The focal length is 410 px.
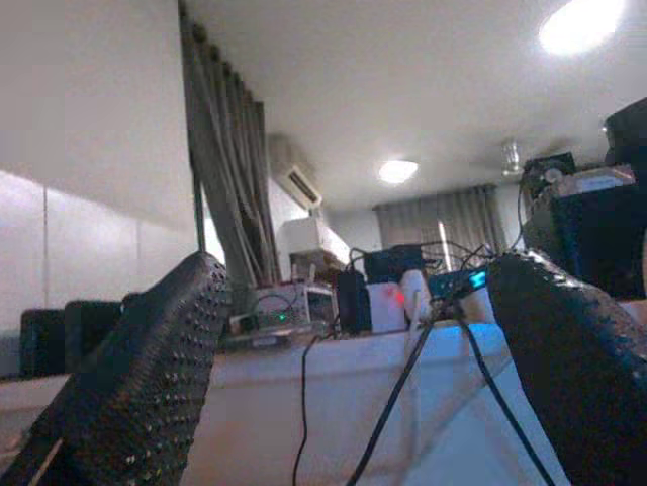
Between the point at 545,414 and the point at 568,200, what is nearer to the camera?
the point at 545,414

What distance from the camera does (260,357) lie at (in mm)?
476

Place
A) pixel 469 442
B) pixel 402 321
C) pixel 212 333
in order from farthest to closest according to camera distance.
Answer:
pixel 402 321, pixel 469 442, pixel 212 333

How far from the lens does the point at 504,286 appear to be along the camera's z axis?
0.092 m

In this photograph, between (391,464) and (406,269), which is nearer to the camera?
(391,464)

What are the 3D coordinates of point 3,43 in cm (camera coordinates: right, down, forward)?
(-61.6, -38.0, 77.3)

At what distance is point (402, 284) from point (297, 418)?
0.199 metres

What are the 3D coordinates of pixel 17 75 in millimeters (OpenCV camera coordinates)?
(-600, -325, 786)

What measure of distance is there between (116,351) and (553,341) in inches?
2.93

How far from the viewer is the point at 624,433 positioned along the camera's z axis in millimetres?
58

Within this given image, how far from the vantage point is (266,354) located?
444 millimetres

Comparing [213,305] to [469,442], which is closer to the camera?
[213,305]

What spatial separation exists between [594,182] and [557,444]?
61.6 centimetres

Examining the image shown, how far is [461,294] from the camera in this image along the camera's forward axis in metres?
0.453

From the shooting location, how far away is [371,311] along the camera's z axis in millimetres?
523

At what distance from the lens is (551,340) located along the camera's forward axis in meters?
0.074

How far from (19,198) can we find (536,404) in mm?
902

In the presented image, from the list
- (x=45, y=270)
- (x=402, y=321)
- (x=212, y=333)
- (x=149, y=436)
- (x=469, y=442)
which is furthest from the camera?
(x=45, y=270)

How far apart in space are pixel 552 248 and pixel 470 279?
20.5cm

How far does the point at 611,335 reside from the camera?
6.2cm

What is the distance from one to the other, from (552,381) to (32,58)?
41.76 inches

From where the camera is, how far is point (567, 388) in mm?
70

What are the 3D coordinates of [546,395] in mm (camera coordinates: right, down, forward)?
(41, 29, 76)
